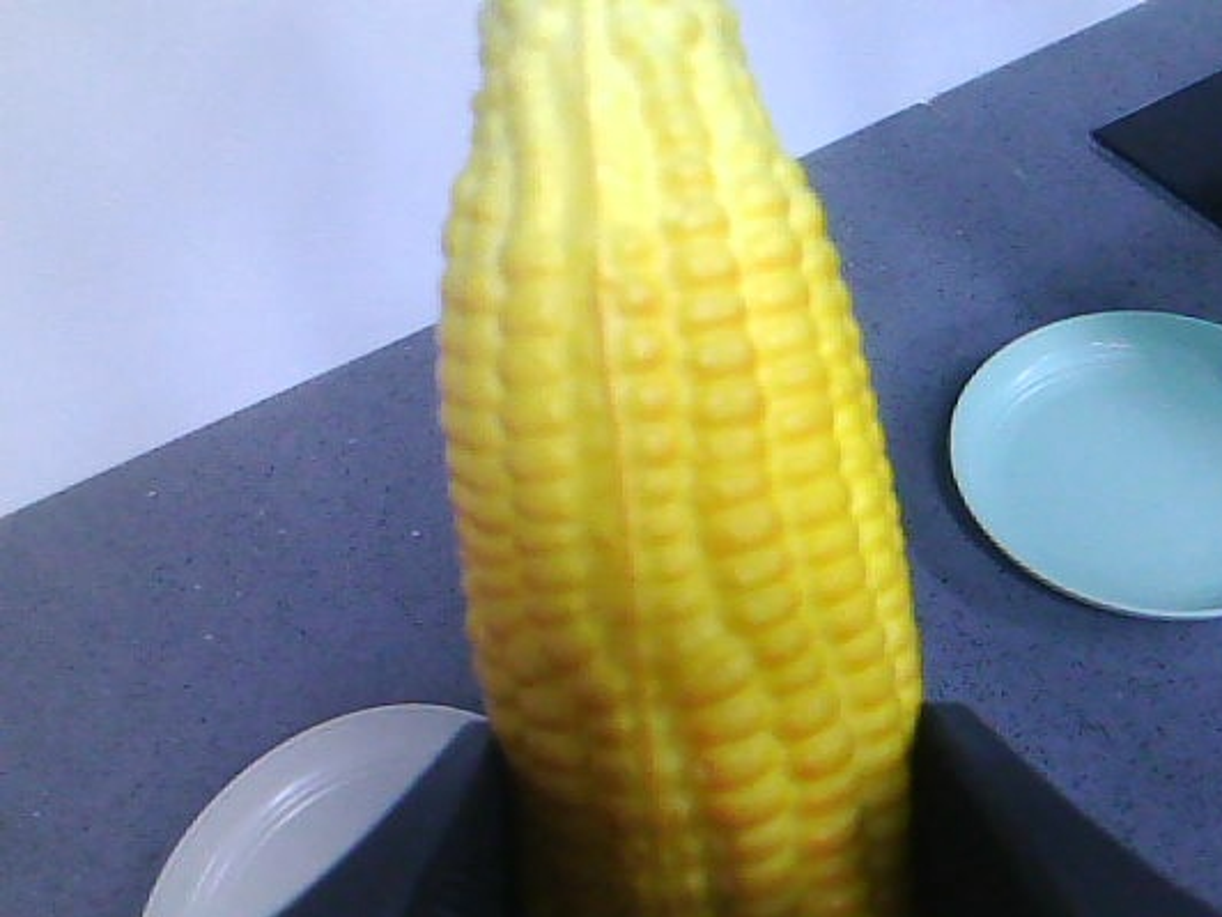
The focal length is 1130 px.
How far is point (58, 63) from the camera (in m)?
0.525
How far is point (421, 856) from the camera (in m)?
0.090
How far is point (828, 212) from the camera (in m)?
0.740
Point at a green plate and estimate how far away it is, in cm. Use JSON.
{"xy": [1161, 465], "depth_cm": 58.3}
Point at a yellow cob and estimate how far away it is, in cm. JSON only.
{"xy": [697, 642], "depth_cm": 9.5}
